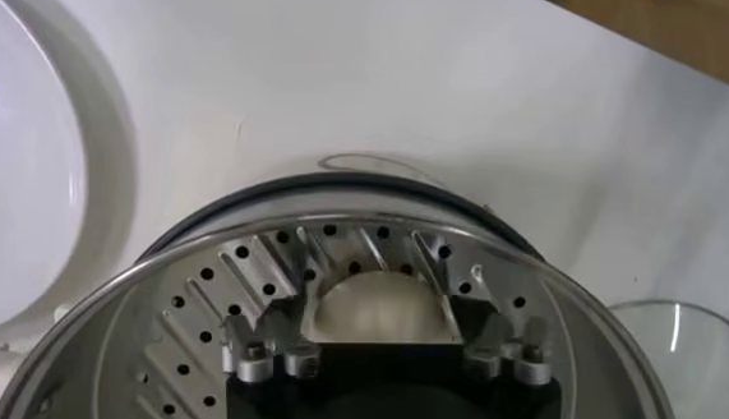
The baozi at (374, 308) is how far from the camera?
Answer: 0.225 m
What's the depth of the steamer at (190, 300) in this frame?
Answer: 0.224 m
Range to the surface at (594, 182)?
Answer: 0.377 m
is the surface at (77, 208) nearer to camera compared to the surface at (451, 245)
Answer: No
closer to camera: the surface at (41, 415) or the surface at (116, 196)?
Answer: The surface at (41, 415)
